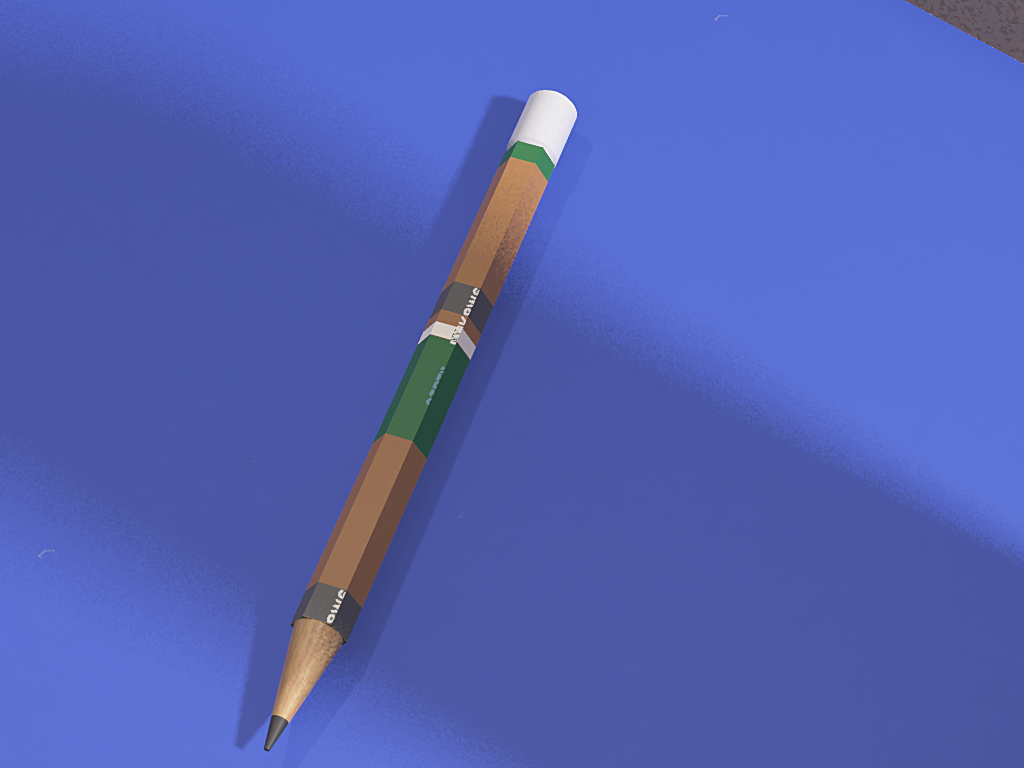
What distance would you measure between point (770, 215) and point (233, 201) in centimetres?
9.8

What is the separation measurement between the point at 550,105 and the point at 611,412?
0.063m

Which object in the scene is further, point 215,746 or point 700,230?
point 700,230

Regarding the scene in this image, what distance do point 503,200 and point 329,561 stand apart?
80mm

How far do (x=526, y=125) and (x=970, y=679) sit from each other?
0.129 meters

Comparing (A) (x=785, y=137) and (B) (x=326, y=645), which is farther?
(A) (x=785, y=137)

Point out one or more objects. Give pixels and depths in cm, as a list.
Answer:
- pencil [420, 404]: 39.0 cm

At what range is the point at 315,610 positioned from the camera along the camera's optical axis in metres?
0.367

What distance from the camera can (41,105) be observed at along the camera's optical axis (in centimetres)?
44.0

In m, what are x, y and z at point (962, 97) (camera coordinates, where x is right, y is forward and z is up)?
(0.085, 0.444, 0.054)

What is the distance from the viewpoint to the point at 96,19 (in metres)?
0.453

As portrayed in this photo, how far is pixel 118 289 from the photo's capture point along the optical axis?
415mm

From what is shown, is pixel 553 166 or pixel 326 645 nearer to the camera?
pixel 326 645

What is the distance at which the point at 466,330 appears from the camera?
40.0cm

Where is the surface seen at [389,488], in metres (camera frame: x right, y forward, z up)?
(-0.020, 0.381, -0.017)

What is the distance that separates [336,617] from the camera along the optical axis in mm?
367

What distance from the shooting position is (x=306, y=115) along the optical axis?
1.442ft

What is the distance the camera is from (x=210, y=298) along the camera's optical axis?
0.414 metres
